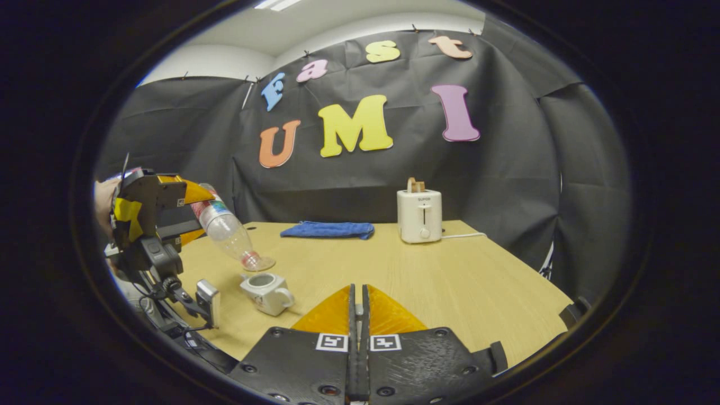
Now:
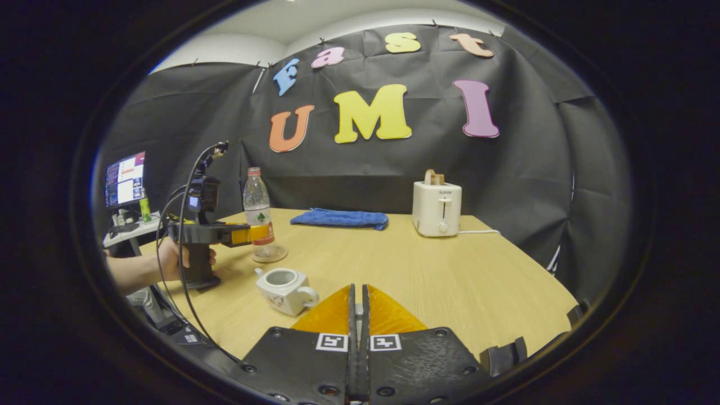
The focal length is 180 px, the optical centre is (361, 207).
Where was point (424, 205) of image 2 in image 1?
[405, 213]
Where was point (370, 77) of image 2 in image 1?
[352, 89]
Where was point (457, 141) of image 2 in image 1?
[438, 147]
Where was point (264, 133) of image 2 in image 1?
[254, 149]
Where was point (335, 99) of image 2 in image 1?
[319, 113]
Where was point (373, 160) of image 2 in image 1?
[358, 171]
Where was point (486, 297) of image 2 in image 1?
[465, 299]
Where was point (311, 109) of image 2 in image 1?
[297, 124]
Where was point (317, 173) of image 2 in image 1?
[305, 187]
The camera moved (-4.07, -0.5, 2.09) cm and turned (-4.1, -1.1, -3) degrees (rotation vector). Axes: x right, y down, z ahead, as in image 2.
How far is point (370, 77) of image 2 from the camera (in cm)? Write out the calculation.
Same point in image 1: (352, 89)
Lens distortion: too large to triangulate
Depth by eye ≈ 65.7 cm
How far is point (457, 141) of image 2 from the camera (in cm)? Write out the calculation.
Same point in image 1: (438, 147)
Lens distortion: too large to triangulate
Depth by eye ≈ 57.5 cm
